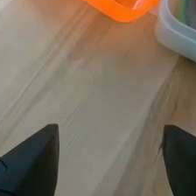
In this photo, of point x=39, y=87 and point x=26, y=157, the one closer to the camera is point x=26, y=157.
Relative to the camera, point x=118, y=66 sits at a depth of 0.211 m.
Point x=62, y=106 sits 0.196 m from the camera.
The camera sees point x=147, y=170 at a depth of 0.188 m.
